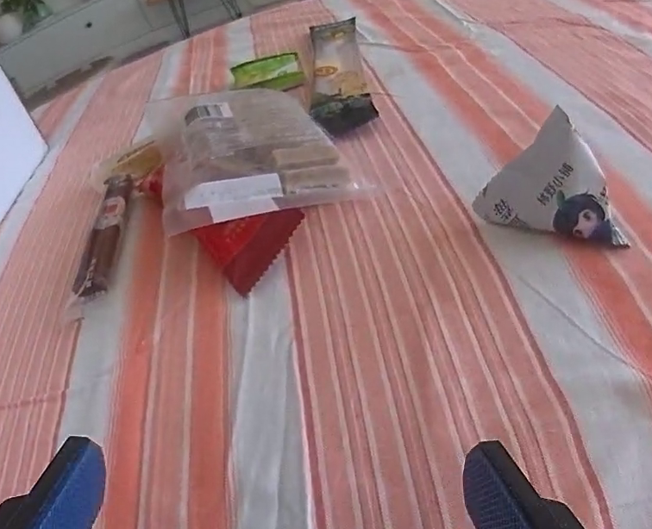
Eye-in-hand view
> What's the as-the-crow-flies distance from the spot at (586, 269) to the table seen at (544, 379) in cm? Format: JSON
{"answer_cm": 5.5}
> Does the table seen at (544, 379) lie farther from the camera than the spot at (491, 231)? Format: JSON
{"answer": false}
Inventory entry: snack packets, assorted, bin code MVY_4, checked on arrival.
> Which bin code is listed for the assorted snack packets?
MVY_4
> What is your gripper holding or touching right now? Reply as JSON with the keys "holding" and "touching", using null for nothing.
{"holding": null, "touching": null}
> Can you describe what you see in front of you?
Several packaged items lie on a surface covered with a striped cloth in pink, orange and white. A clear plastic bag sits on a red packet, with a brown stick-shaped package, a green packet and other wrappers around it, while a white pyramid-shaped packet with a cartoon character stands apart on the right. The two tips of the gripper show at the bottom, and part of a room is visible in the background.
